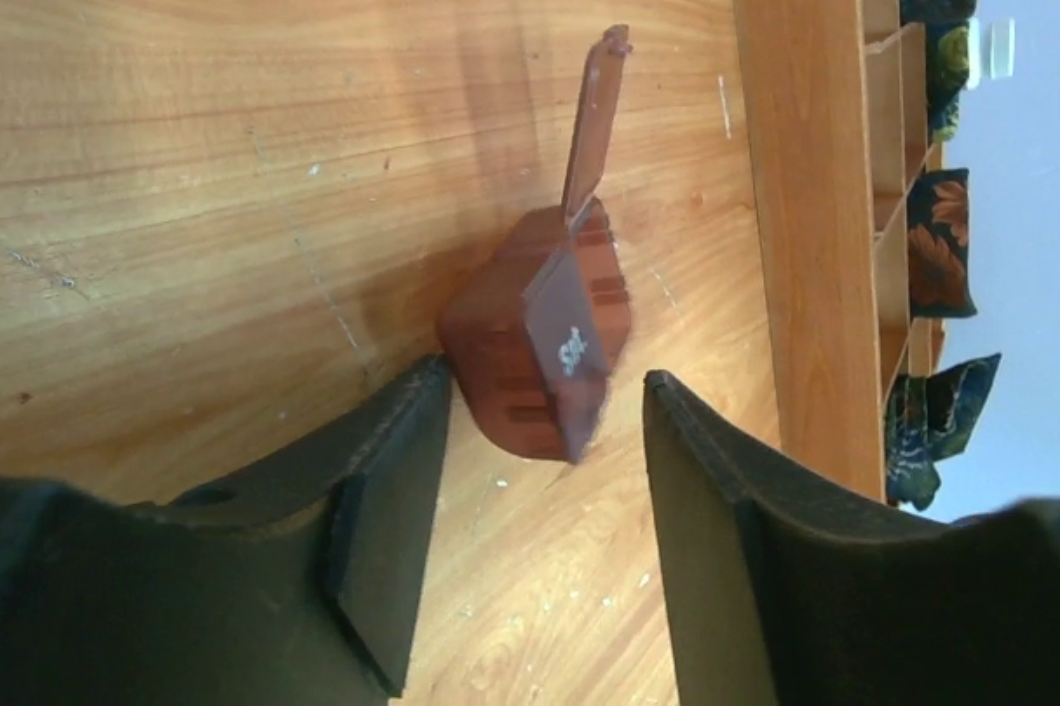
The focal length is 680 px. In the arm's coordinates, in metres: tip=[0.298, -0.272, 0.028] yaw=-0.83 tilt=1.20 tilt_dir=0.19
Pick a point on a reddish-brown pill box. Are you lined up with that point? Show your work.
Reddish-brown pill box: at (532, 335)
Spot straight below the gripper: (542, 378)
Gap right in the image: about -0.020 m
Gap up in the image: about 0.010 m
Image right, in the arm's axes = (cos(yaw), sin(yaw)) = (cos(-0.83), sin(-0.83)) = (0.675, -0.738)
Image up, in the arm's axes = (-sin(yaw), cos(yaw)) = (0.738, 0.675)
Move = gap right * image right + gap up * image up = -0.020 * (0.675, -0.738) + 0.010 * (0.738, 0.675) = (-0.006, 0.022) m
New position = tip + move = (0.298, -0.272) + (-0.006, 0.022) = (0.292, -0.250) m
Distance to move = sqrt((-0.006)^2 + 0.022^2) = 0.023 m
Lined up (within 0.02 m)? 0.023 >= 0.02, so no
